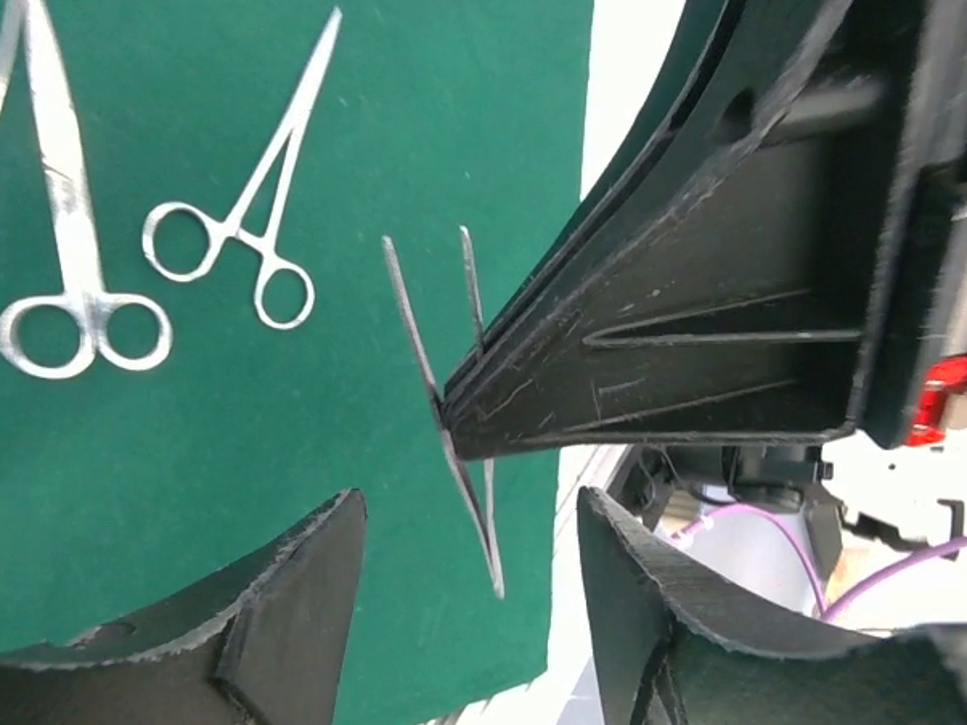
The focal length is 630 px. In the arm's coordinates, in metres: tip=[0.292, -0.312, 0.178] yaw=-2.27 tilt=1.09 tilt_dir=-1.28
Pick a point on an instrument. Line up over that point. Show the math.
Instrument: pixel (84, 298)
Going straight down, the gripper lands at: (201, 447)
Offset right in the image ≈ -0.043 m
Offset up in the image ≈ 0.058 m
Image right, in the arm's axes = (cos(yaw), sin(yaw)) = (cos(-2.27), sin(-2.27)) = (-0.644, -0.765)
Image up, in the arm's axes = (-sin(yaw), cos(yaw)) = (0.765, -0.644)
Move = offset right × image right + offset up × image up = -0.043 × (-0.644, -0.765) + 0.058 × (0.765, -0.644) = (0.072, -0.004) m
Goal = tip + move = (0.292, -0.312) + (0.072, -0.004) = (0.364, -0.316) m
Distance to move = √(0.072² + (-0.004)²) = 0.072 m
Lined up to begin with (within 0.02 m)? 0.072 ≥ 0.02, so no
